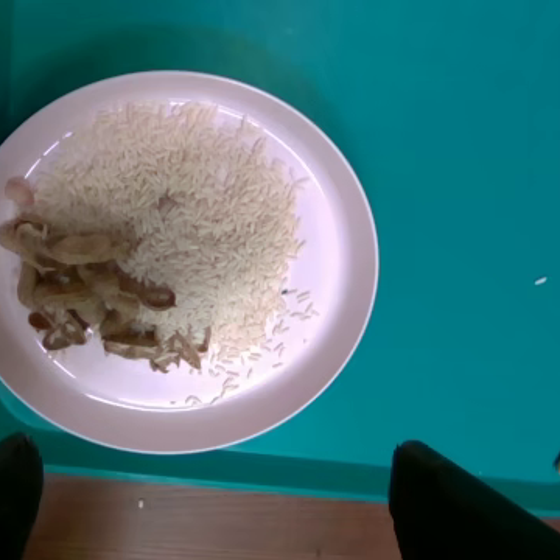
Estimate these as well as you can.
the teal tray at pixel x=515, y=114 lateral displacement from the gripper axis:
right 14 centimeters
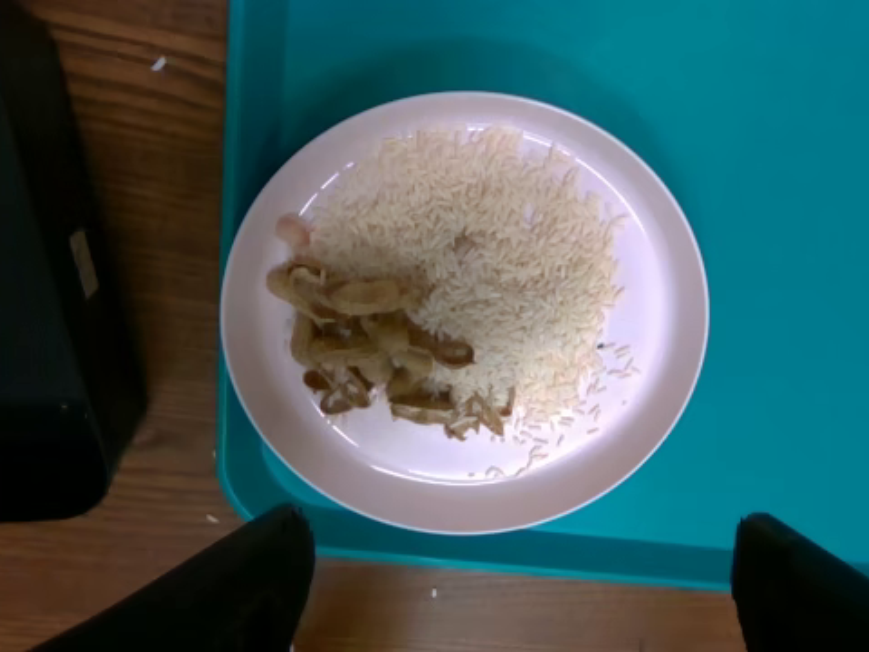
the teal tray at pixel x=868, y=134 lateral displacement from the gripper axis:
right 14 centimeters
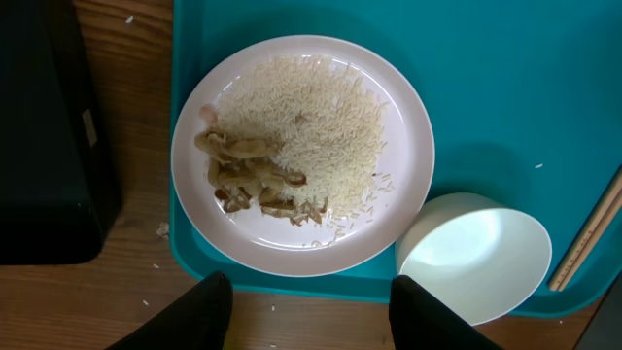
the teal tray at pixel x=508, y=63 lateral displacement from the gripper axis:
right 14 centimeters
